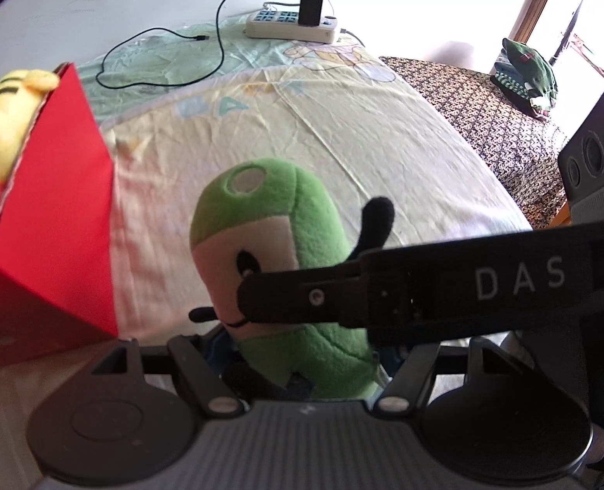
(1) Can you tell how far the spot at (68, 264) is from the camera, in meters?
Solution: 0.133 metres
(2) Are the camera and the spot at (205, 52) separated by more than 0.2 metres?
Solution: yes
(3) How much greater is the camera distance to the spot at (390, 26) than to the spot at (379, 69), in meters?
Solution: 0.235 metres
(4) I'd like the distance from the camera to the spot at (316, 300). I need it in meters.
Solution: 0.086 metres
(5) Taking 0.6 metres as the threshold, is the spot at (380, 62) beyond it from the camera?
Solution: no
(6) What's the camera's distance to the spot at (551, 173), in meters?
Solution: 0.648 metres
